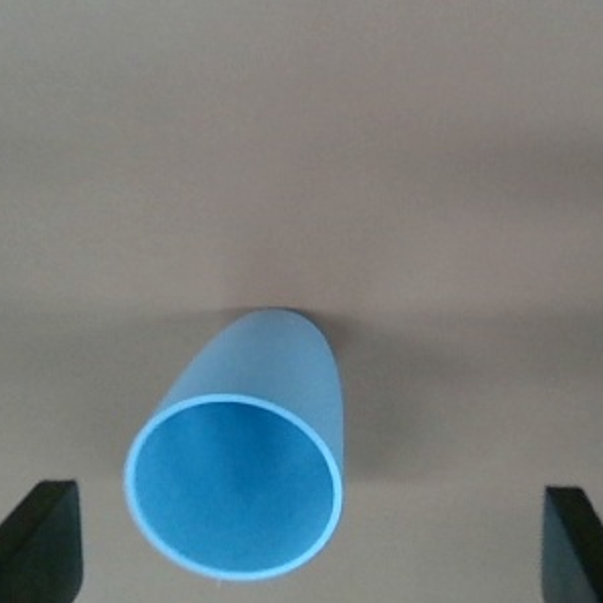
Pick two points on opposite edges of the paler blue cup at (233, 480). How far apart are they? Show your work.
Physical span ≈ 10.0 cm
Edges: (233, 323), (233, 579)
Span in the image = 579 - 323 = 256 px
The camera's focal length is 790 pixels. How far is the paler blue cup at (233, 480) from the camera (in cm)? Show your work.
Depth = focal length × physical span / span in the image = 790 × 10.0 / 256 = 30.9 cm
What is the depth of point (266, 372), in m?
0.29
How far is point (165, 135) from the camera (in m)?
0.35
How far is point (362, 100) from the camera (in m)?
0.34
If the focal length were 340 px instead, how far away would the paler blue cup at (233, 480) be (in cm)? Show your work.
Depth = focal length × physical span / span in the image = 340 × 10.0 / 256 = 13.3 cm
